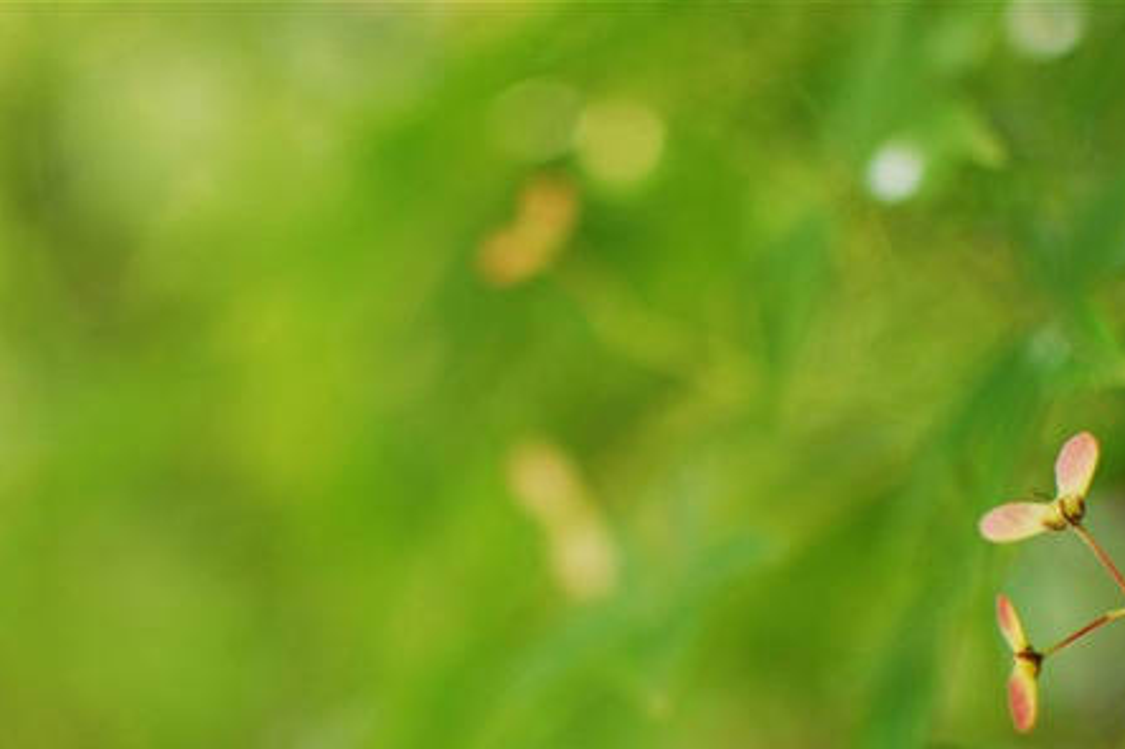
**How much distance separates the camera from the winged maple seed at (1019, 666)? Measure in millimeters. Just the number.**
422

